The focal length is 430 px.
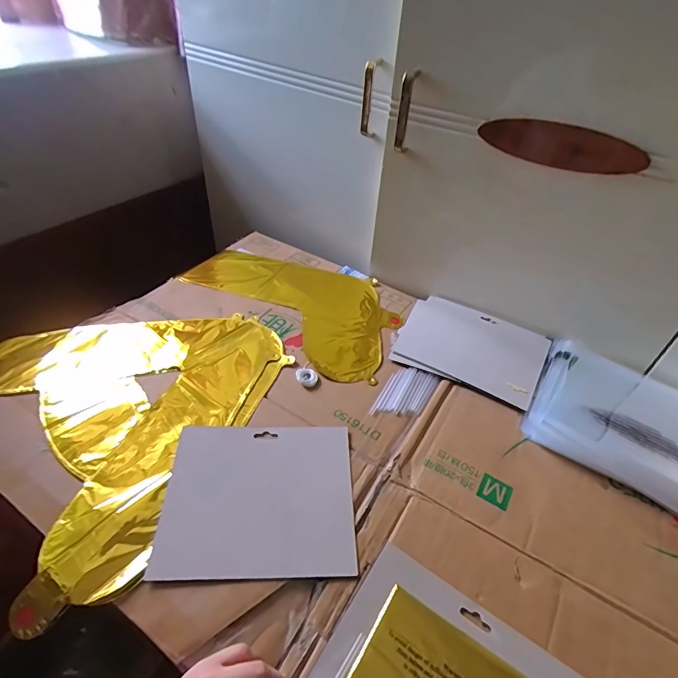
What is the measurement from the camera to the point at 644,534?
1.473 ft

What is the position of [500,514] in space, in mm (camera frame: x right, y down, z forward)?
(173, 188, 456)

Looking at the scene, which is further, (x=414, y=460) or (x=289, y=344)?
(x=289, y=344)

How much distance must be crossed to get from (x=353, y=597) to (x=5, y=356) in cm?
56.6

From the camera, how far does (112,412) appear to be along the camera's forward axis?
1.723 ft

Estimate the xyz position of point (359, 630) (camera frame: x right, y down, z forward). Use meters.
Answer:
(0.018, 0.254, 0.371)

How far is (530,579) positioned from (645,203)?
1.896 feet

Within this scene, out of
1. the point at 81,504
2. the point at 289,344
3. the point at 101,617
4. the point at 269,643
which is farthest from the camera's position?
the point at 101,617

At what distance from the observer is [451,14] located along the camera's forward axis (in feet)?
1.795

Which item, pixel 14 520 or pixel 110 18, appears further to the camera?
pixel 110 18

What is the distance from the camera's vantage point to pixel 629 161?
1.658 feet

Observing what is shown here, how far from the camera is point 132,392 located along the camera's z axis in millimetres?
551

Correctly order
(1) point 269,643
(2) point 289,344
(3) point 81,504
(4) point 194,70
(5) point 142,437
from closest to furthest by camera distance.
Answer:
(1) point 269,643
(3) point 81,504
(5) point 142,437
(2) point 289,344
(4) point 194,70

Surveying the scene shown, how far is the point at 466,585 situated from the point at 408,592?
5.8 centimetres

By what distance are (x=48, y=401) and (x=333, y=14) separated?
1597mm

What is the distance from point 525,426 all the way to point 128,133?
1.116 meters

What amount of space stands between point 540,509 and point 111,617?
0.825 metres

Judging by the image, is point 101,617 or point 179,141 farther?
point 179,141

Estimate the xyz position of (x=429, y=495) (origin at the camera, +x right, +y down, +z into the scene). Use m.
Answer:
(0.100, 0.173, 0.469)

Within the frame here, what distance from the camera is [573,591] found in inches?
15.78

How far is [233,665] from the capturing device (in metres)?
0.328

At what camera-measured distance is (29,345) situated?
2.013ft

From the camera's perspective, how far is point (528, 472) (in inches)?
19.51
